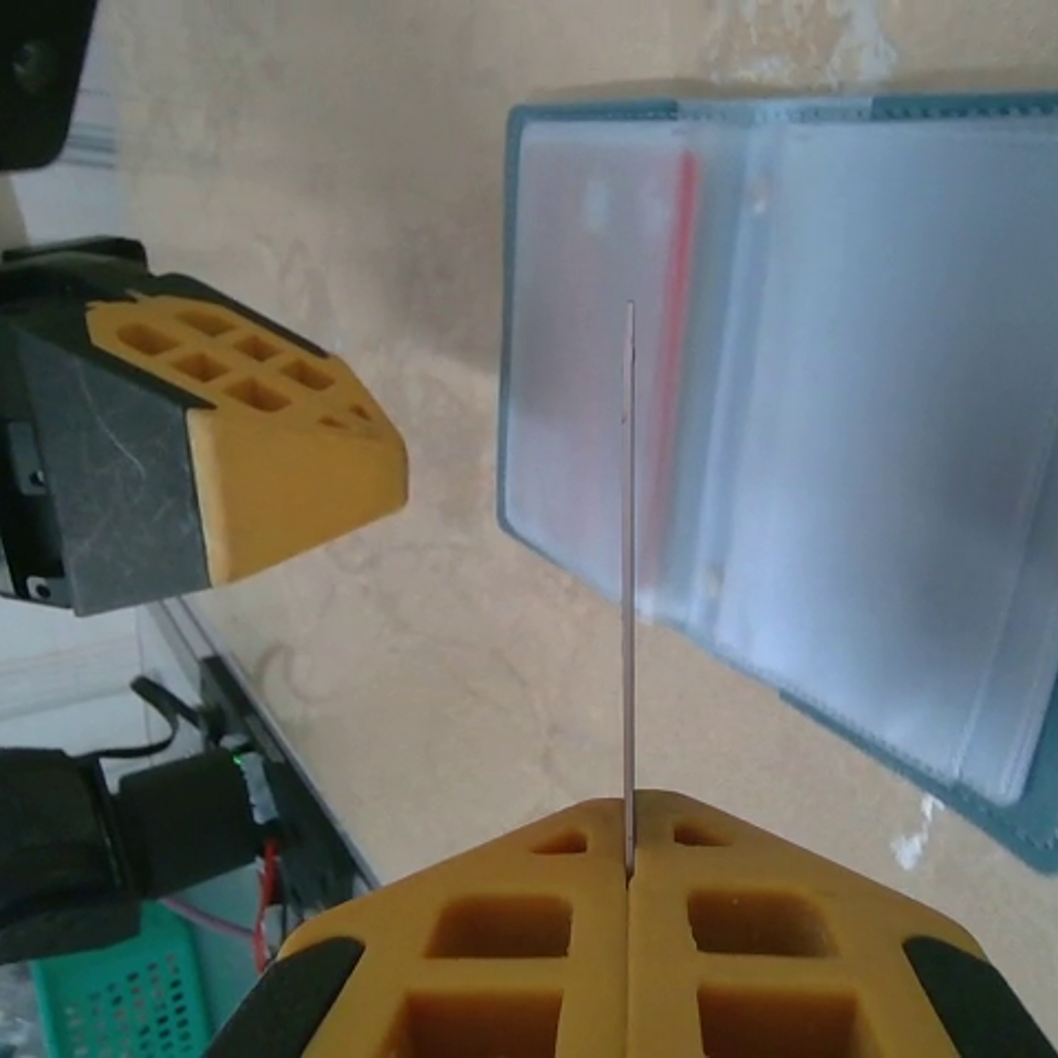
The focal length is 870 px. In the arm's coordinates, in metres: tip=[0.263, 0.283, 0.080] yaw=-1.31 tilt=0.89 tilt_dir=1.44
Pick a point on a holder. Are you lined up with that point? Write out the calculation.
Holder: pixel (856, 441)
Spot straight below the gripper: (944, 696)
Gap right in the picture ≈ -0.018 m
Gap up in the picture ≈ 0.038 m
Picture right, in the arm's axes = (cos(yaw), sin(yaw)) = (cos(-1.31), sin(-1.31)) = (0.258, -0.966)
Picture up, in the arm's axes = (-sin(yaw), cos(yaw)) = (0.966, 0.258)
Move = gap right × picture right + gap up × picture up = -0.018 × (0.258, -0.966) + 0.038 × (0.966, 0.258) = (0.032, 0.027) m
Target = tip + move = (0.263, 0.283) + (0.032, 0.027) = (0.295, 0.310) m
Distance to move = √(0.032² + 0.027²) = 0.042 m
Lined up (within 0.02 m)? 0.042 ≥ 0.02, so no
